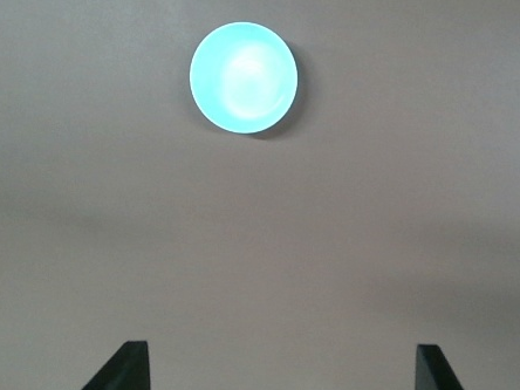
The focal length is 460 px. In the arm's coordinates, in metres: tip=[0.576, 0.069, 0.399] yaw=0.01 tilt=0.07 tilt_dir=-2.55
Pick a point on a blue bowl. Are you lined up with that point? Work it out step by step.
Blue bowl: at (241, 70)
Where the gripper would land: (323, 187)
Gap right in the picture ≈ -0.097 m
Gap up in the picture ≈ 0.141 m
Picture right, in the arm's axes = (cos(yaw), sin(yaw)) = (cos(0.01), sin(0.01)) = (1.000, 0.010)
Picture up, in the arm's axes = (-sin(yaw), cos(yaw)) = (-0.010, 1.000)
Move = gap right * picture right + gap up * picture up = -0.097 * (1.000, 0.010) + 0.141 * (-0.010, 1.000) = (-0.098, 0.140) m
Goal = tip + move = (0.576, 0.069) + (-0.098, 0.140) = (0.478, 0.209) m
Distance to move = sqrt((-0.098)^2 + 0.140^2) = 0.171 m
Lined up (within 0.02 m)? 0.171 >= 0.02, so no
